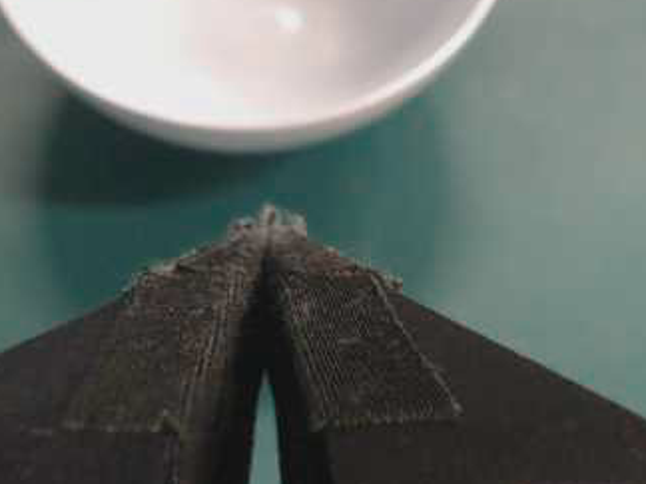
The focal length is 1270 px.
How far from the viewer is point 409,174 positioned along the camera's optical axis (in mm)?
395

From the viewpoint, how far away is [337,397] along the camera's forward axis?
80 millimetres

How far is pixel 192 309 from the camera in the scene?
0.099 metres

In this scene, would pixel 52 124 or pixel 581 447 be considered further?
pixel 52 124

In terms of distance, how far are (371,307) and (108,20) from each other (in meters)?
0.333

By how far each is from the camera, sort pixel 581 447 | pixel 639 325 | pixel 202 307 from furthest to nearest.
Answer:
pixel 639 325
pixel 202 307
pixel 581 447

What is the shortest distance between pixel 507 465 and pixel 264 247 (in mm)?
56

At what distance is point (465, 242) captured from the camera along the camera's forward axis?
0.380m

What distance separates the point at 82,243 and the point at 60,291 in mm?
17

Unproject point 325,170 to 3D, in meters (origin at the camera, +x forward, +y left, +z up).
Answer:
(0.396, -0.001, 0.022)

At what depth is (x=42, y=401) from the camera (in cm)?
7.9

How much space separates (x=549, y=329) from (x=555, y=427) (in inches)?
11.39

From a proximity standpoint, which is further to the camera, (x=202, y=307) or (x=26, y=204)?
(x=26, y=204)

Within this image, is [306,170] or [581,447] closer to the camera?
[581,447]

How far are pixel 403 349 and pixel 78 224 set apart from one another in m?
0.300

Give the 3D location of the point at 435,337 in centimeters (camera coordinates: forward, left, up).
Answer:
(9.2, -0.8, -0.7)

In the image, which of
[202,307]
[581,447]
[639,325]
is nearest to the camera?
[581,447]

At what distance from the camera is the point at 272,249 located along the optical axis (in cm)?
12.3

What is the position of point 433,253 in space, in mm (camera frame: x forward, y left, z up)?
(377, -33, -4)

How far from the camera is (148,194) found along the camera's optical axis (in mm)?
386

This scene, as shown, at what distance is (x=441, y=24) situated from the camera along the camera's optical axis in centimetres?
38.3

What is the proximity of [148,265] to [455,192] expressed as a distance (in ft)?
0.317

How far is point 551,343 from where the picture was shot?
1.174 ft
